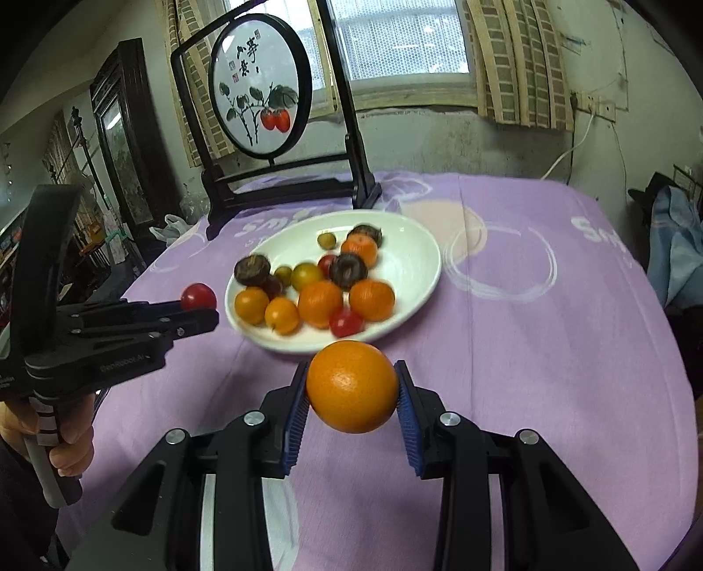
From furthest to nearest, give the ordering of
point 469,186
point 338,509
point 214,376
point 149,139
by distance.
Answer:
point 149,139 > point 469,186 > point 214,376 > point 338,509

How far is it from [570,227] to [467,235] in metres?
0.178

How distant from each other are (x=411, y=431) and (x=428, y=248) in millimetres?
252

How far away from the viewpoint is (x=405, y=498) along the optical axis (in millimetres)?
147

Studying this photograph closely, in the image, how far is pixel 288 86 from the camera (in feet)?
0.995

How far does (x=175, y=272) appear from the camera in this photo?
1.439 ft

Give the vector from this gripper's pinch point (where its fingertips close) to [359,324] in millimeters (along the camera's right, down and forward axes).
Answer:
(5, -15, 109)

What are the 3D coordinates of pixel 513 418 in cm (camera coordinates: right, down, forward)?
(12.3, 9.1, 16.6)

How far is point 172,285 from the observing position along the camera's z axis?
1.339ft

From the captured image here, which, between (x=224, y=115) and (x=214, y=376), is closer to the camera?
(x=214, y=376)

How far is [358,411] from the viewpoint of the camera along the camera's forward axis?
94 mm

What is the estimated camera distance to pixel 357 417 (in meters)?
0.094

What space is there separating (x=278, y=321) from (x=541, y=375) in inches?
9.60

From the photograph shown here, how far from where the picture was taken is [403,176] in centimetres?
51.6

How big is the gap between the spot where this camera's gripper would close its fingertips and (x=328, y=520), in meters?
0.120

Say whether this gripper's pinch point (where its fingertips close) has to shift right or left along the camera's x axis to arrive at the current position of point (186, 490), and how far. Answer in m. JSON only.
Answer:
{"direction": "left", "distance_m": 0.045}

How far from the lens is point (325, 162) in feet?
1.374

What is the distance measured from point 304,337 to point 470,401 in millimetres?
165

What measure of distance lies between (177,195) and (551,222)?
71.02 inches

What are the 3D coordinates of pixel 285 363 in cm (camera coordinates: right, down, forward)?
(-6.5, 6.2, 25.3)

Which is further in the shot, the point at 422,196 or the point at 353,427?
the point at 422,196

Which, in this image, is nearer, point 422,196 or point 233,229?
point 422,196

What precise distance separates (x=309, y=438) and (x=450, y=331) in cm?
15.7

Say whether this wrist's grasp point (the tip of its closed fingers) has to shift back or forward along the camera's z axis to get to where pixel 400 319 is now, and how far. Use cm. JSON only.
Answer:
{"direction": "forward", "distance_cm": 9.3}

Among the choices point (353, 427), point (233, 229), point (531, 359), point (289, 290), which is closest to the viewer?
point (353, 427)

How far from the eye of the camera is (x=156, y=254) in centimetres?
147.6

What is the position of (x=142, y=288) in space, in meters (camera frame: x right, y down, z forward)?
(-0.423, -0.023, 0.422)
